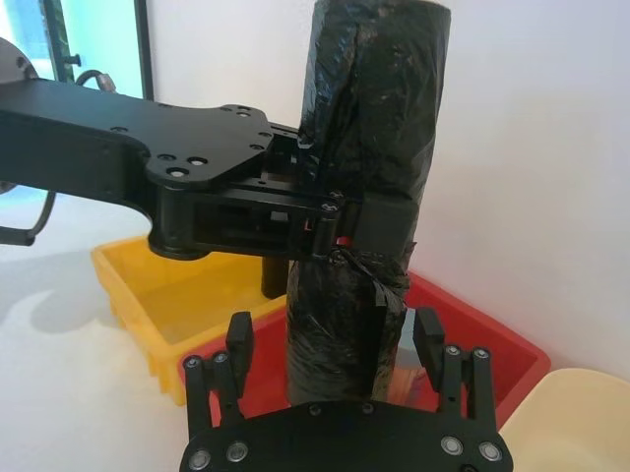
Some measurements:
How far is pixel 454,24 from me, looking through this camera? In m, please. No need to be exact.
0.32 m.
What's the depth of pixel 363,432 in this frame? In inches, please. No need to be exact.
4 in.
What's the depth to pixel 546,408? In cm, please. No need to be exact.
30 cm.
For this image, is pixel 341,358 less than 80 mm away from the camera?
No.
